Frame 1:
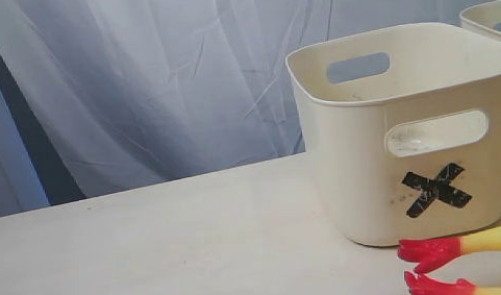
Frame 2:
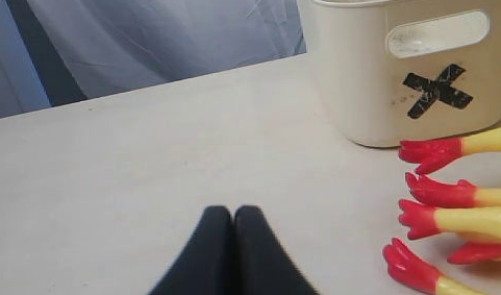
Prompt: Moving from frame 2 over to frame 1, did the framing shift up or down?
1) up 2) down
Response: 1

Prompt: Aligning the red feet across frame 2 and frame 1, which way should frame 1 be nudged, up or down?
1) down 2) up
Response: 2

